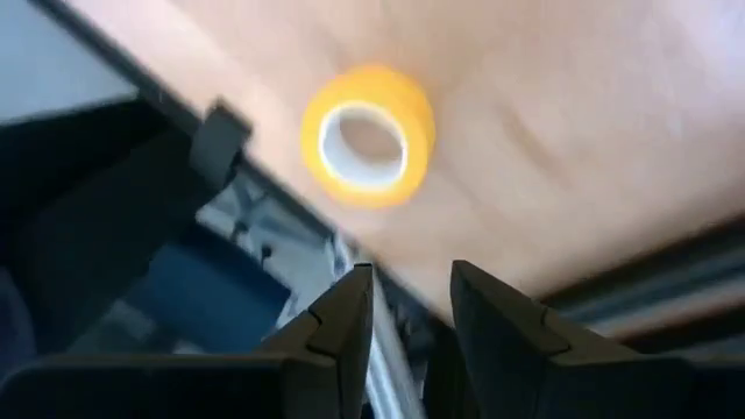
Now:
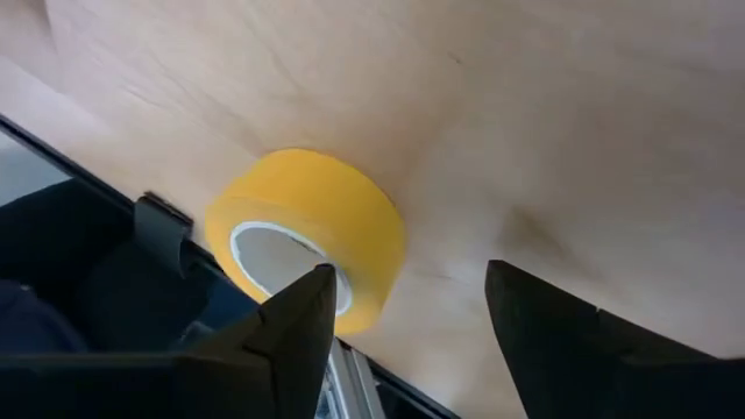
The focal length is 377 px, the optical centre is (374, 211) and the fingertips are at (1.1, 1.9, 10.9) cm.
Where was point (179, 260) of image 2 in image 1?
[226, 167]
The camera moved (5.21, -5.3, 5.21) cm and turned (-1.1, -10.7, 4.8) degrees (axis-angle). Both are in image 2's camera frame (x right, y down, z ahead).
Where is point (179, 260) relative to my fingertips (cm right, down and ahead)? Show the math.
In image 1: (226, 167)
Lens distortion: small
Without the rotation = (226, 167) rotated by (1.1, 10.7, -4.8) degrees = (299, 171)
Shift in x = 299 − 179 = 120 px
Pixels from centre = 299 − 374 = -75 px
Depth = (focal length × move right − pixels from centre × move ahead) ÷ shift = (377 × 5.21 − (-75) × 5.21) ÷ 120 = (1964.17 − (-390.75)) ÷ 120 = 2354.92 ÷ 120 = 19.6 cm
Right of the camera = (x − centre x) × depth ÷ focal length = (179 − 374) × 19.6 ÷ 377 = -10.1 cm
Down from the camera = (y − centre y) × depth ÷ focal length = (260 − 211) × 19.6 ÷ 377 = 2.5 cm
From the fingertips = (right, down, depth) − fingertips = (-10.1, 2.5, 19.6) − (1.1, 1.9, 10.9) = (-11.2, 0.6, 8.7) cm
Between the fingers? no
